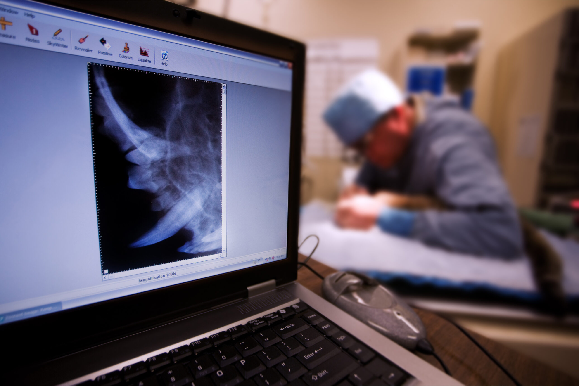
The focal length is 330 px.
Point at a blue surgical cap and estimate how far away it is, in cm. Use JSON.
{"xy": [361, 105], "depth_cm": 91.1}
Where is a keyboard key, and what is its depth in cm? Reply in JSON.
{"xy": [318, 354], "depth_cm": 25.4}
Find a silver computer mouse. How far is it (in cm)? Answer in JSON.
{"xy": [374, 306], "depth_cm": 30.8}
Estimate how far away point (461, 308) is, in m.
0.660
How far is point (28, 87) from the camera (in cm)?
23.0
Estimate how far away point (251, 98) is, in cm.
29.6
